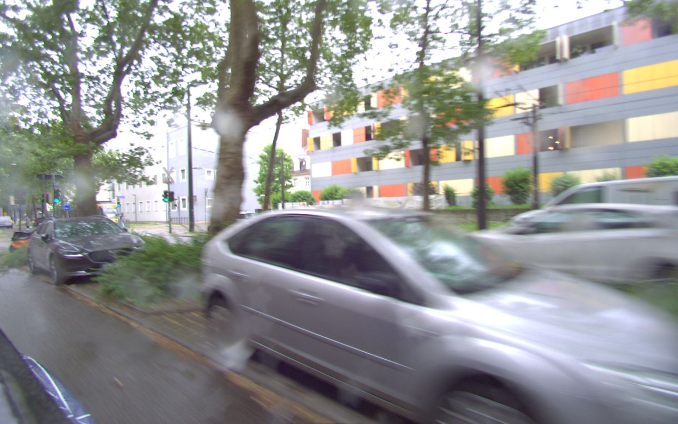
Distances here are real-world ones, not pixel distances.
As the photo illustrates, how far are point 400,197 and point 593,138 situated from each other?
45.6 ft

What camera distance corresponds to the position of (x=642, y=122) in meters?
20.2

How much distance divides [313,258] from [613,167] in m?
24.9

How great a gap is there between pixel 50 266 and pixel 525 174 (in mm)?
25490

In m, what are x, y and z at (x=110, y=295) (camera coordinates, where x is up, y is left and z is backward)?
(-1.80, 4.89, -7.73)

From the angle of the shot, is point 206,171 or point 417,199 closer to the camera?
point 417,199

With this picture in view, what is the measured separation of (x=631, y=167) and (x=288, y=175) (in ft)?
89.3

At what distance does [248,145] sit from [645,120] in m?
44.9

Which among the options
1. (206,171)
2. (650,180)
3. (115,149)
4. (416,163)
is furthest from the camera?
(206,171)

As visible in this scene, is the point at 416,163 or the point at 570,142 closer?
the point at 570,142

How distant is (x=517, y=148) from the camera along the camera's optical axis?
24.4 metres

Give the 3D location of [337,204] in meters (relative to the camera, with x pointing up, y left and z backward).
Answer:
(0.57, -0.36, -31.41)

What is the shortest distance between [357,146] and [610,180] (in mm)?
19435

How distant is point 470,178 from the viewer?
87.0ft

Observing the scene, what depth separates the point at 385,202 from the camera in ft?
104

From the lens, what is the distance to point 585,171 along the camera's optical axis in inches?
861

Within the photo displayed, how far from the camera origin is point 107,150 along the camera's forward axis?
14.4 metres

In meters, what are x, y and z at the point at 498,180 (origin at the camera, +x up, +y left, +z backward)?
(2.10, -11.83, -25.24)

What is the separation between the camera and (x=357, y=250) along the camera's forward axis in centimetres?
252

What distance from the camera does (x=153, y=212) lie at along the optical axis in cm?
5439

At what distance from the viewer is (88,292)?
26.8ft

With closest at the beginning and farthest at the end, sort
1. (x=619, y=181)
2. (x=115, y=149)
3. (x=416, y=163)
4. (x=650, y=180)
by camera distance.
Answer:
(x=115, y=149) → (x=650, y=180) → (x=619, y=181) → (x=416, y=163)

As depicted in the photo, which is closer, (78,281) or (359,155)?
(78,281)
